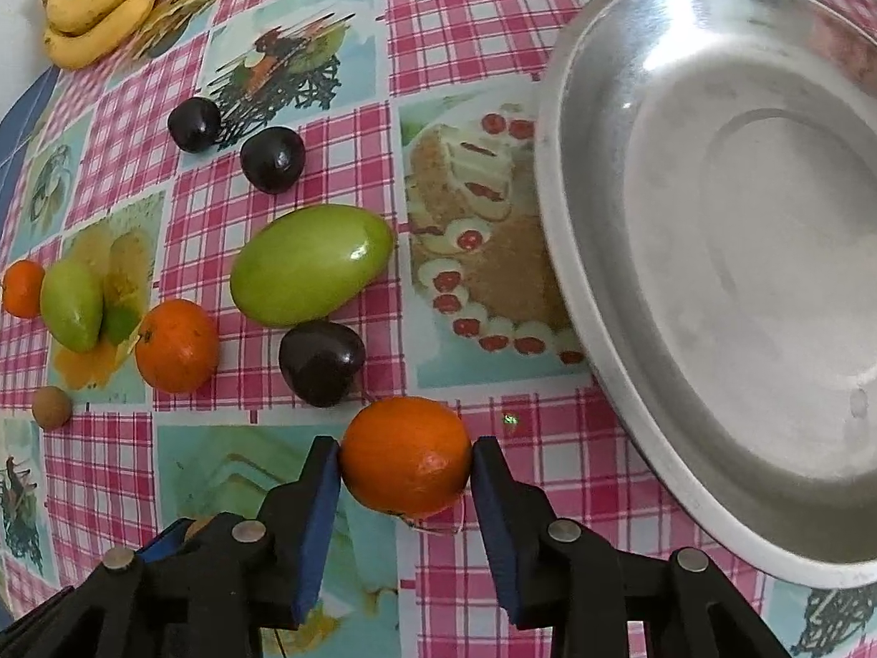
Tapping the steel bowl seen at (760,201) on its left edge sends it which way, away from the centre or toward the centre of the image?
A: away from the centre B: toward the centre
A: away from the centre
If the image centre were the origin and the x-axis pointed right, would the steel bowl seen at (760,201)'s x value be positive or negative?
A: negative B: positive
B: positive
